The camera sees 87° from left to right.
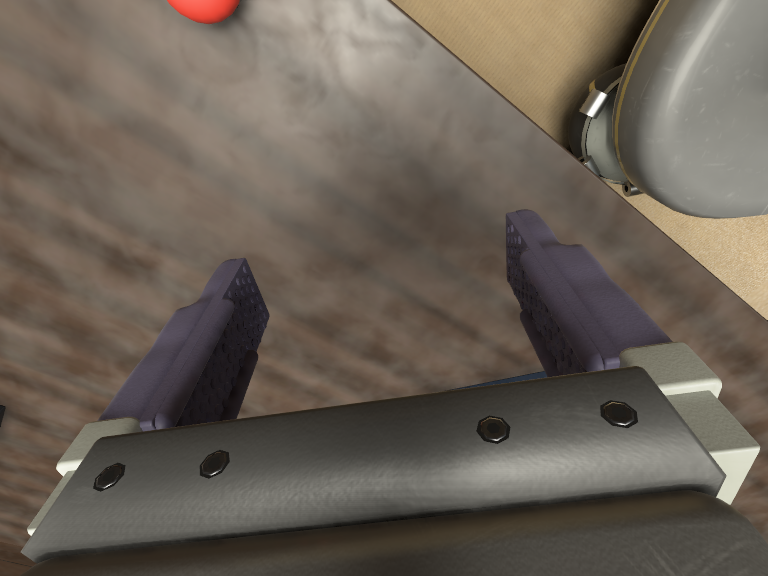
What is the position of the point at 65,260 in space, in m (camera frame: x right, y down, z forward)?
(-0.257, -0.022, 0.326)

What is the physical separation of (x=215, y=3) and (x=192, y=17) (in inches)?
0.66

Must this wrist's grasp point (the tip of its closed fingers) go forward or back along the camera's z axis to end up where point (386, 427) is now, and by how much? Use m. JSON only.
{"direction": "back", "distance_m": 0.090}

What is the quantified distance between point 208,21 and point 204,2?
0.01 m

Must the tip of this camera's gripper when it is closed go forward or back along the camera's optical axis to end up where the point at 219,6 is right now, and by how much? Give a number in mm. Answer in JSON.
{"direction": "forward", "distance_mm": 61}

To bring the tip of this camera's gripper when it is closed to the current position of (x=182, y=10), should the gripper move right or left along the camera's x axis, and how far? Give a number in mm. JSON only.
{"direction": "left", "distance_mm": 105}

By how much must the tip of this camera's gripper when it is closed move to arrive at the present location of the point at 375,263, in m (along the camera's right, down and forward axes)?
(-0.005, -0.013, 0.180)

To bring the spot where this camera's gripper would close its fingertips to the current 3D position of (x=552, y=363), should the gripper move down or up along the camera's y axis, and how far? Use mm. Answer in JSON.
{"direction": "down", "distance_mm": 28}

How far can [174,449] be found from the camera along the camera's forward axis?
67mm

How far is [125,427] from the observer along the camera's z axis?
0.09 meters

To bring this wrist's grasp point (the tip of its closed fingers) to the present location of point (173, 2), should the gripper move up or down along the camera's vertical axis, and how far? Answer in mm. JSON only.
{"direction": "up", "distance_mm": 142}

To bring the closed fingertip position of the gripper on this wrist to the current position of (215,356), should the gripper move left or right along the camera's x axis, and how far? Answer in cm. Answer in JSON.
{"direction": "left", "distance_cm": 4.7}

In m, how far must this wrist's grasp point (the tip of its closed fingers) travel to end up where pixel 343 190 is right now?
0.16

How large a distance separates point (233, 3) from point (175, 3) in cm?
2.9

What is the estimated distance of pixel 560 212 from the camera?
1.021ft

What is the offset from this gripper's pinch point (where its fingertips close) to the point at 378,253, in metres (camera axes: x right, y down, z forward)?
(-0.003, -0.020, 0.174)

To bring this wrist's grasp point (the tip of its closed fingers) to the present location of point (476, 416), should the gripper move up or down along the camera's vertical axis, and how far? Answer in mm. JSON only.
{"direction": "down", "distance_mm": 27}

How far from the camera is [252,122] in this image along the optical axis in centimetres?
27.2

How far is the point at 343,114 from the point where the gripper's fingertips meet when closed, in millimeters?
161

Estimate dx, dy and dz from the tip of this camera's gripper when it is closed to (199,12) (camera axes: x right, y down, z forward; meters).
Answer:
(-0.096, -0.138, 0.060)
